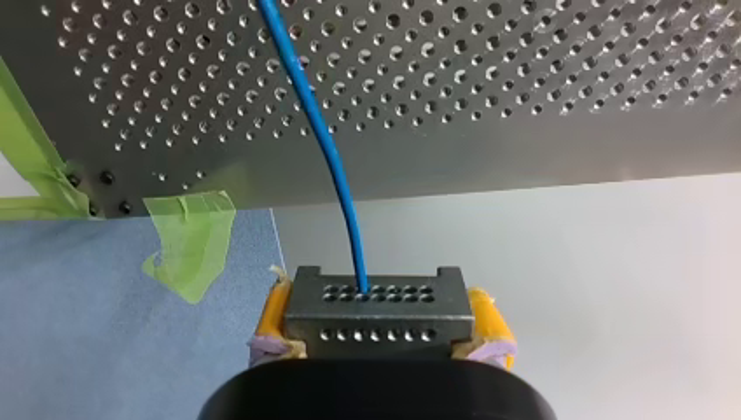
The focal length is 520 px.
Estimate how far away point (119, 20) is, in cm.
32.7
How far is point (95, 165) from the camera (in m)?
0.404
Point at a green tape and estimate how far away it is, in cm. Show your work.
Location: (191, 217)
Endpoints: (187, 300), (189, 195)
Apparent size = √((189 − 187)² + (300 − 195)²) = 105 px
True size ≈ 8.6 cm
Distance = focal length × true size ÷ apparent size = 520 × 8.6 ÷ 105 = 42.6 cm
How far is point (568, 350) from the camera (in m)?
0.666
